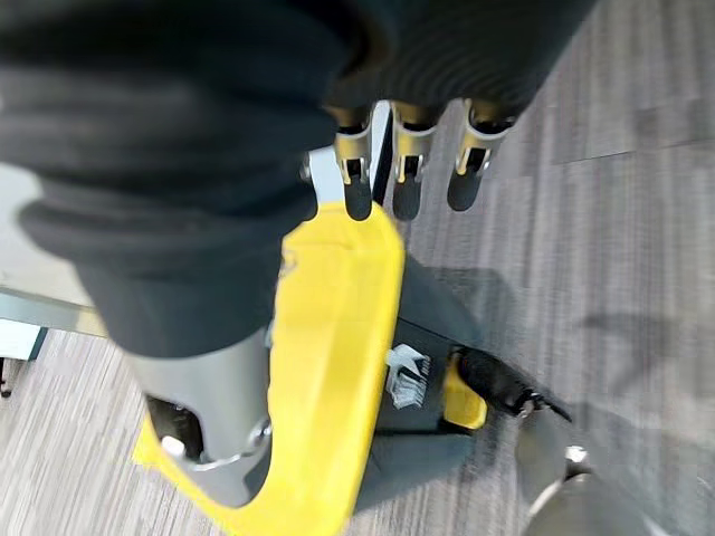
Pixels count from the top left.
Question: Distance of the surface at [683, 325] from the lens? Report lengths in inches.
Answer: I'd say 18.4 inches.

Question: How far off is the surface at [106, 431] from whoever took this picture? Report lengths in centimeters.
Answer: Roughly 111.6 centimeters.

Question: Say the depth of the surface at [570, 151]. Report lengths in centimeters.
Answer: It's 61.0 centimeters away.

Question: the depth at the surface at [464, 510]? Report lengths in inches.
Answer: Maybe 20.8 inches.

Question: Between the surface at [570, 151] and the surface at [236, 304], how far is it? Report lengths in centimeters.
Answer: About 72.7 centimeters.

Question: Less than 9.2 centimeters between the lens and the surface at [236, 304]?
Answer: Yes

